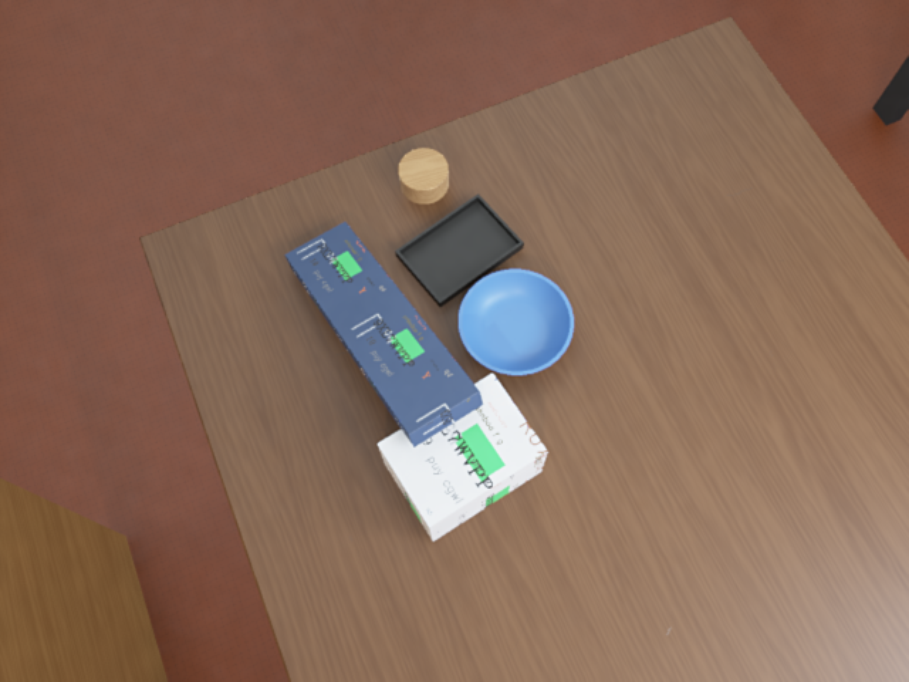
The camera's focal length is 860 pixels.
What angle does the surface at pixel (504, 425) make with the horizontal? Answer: 0 deg
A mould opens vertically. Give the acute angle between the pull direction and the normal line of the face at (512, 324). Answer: 0 deg
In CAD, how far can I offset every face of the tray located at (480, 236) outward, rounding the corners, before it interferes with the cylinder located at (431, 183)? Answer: 2.3 centimeters
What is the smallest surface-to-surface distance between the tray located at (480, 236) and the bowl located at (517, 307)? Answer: 1.5 centimeters
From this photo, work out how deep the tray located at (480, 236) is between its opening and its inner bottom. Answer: 0.8 centimeters
